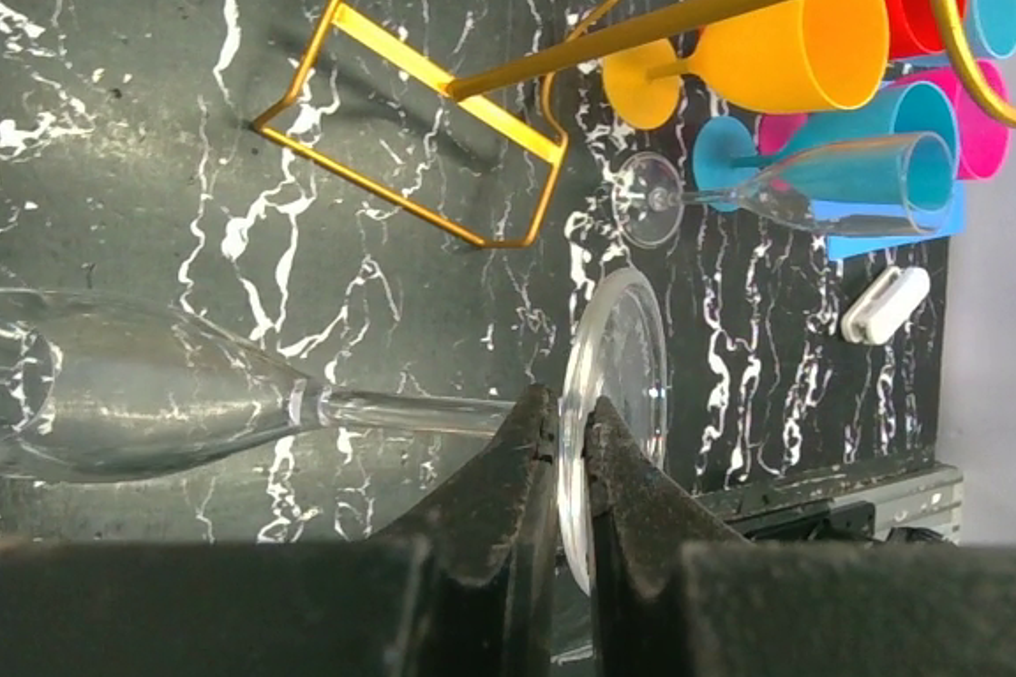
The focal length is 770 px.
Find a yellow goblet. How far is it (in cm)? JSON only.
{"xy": [791, 60], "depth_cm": 40.1}
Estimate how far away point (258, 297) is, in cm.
39.0
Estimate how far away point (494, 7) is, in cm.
46.5
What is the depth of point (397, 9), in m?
0.43
